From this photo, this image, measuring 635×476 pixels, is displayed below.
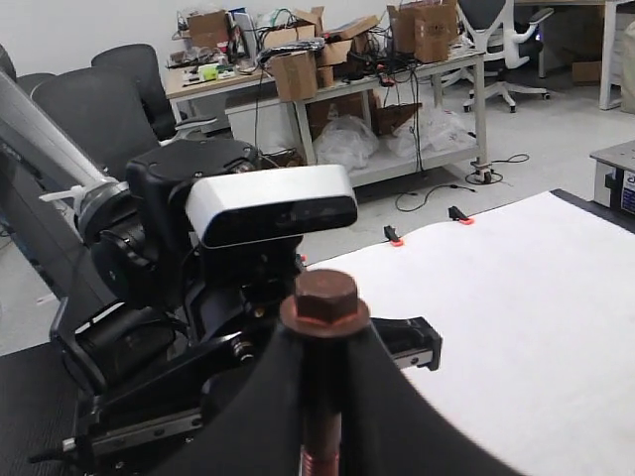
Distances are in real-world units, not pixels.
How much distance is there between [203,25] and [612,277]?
3331 millimetres

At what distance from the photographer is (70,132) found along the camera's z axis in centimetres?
204.3

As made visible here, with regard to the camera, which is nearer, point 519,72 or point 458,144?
point 458,144

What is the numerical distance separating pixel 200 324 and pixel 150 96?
115.34 inches

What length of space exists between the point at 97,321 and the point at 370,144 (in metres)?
2.215

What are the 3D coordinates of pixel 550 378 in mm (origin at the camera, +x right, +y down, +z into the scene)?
(233, 166, 503)

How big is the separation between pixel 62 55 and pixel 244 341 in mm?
3878

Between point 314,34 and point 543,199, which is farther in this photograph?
point 314,34

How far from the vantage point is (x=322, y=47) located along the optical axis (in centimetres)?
214.4

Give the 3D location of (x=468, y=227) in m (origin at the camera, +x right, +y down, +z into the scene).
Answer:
(0.240, 0.018, 0.800)

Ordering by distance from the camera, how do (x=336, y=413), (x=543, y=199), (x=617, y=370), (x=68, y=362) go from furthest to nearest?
(x=543, y=199)
(x=617, y=370)
(x=68, y=362)
(x=336, y=413)

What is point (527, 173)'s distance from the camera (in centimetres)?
258.4

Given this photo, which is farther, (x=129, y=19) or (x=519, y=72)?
(x=519, y=72)

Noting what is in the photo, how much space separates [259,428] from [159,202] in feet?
0.612

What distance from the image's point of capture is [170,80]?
2.987 m

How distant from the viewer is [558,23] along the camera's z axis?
3682mm

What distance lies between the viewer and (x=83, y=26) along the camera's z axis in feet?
11.139

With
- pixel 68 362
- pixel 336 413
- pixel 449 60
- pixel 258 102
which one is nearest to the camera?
pixel 336 413

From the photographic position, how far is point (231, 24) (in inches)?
134.96

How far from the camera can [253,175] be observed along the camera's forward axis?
0.662ft

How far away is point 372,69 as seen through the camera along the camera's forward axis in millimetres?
2293

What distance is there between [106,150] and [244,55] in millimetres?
1360

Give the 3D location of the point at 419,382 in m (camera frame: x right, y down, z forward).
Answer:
(0.104, 0.179, 0.529)
